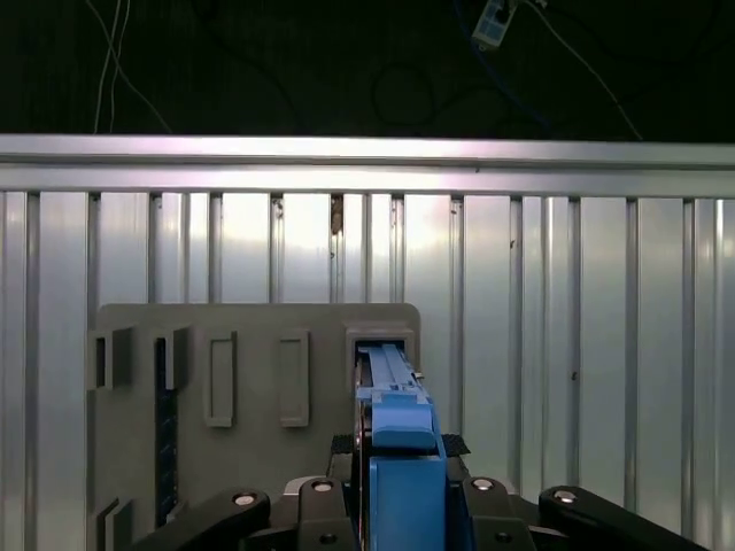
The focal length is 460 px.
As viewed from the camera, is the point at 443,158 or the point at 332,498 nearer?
the point at 332,498

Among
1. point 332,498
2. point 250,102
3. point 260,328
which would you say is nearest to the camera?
point 332,498

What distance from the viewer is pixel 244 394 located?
11.37 inches

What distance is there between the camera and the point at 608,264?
305 millimetres

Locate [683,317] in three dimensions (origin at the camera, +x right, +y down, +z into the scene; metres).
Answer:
(0.218, 0.025, 0.308)

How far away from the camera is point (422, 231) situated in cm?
30.3

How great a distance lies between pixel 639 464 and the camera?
30.3 cm

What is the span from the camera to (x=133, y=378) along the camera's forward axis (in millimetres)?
288

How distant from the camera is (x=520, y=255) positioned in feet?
1.01

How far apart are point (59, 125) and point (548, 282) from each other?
1.25m

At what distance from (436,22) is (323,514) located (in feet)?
4.07

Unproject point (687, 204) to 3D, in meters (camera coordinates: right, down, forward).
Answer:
(0.222, -0.052, 0.310)

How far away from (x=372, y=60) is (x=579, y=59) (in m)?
0.52

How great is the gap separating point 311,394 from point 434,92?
39.57 inches

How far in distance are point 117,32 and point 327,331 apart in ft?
3.94

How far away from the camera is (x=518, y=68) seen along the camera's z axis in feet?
3.67

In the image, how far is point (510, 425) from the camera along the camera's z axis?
0.30 meters

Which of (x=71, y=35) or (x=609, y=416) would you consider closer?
(x=609, y=416)

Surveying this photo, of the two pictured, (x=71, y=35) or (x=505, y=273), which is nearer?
(x=505, y=273)

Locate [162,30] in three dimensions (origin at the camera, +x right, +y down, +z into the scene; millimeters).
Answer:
(-499, -618, 1113)

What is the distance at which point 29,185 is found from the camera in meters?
0.30

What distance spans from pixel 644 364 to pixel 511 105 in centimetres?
96.6

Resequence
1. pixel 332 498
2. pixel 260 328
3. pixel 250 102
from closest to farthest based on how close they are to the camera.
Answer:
pixel 332 498 → pixel 260 328 → pixel 250 102
